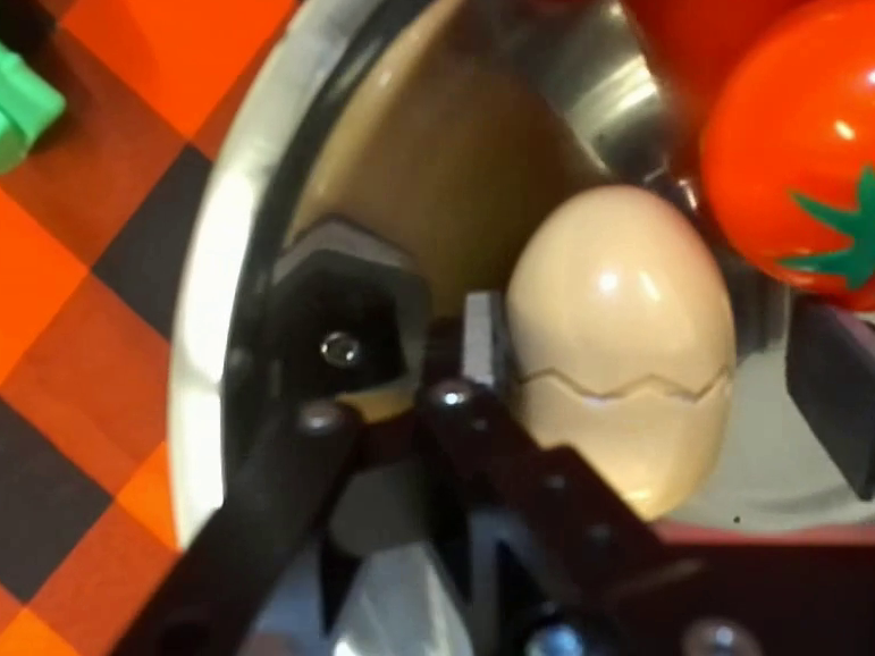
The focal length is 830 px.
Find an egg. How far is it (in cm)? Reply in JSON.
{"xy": [620, 317], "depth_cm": 13.7}
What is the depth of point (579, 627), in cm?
8.2
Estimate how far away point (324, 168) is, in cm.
11.0
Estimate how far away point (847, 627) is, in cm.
8.5
